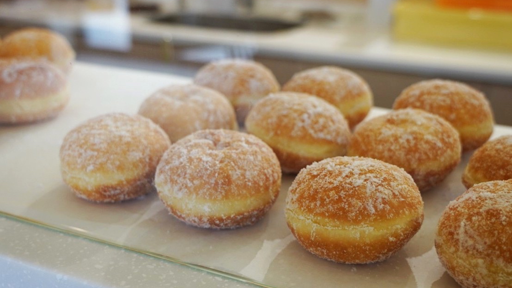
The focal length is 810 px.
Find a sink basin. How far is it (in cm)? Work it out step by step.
Location: (228, 21)
Edge pixels: (152, 19), (300, 25)
Apparent span = √((300 - 152)² + (25 - 19)²) = 148 px
Actual span ≈ 34.3 cm
Depth = focal length × actual span / apparent span = 810 × 34.3 / 148 = 187.7 cm
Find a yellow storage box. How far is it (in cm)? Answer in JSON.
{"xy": [495, 25], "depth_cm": 180.2}
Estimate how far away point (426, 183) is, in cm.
113.5
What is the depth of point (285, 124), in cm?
116.3
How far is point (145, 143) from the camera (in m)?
1.115
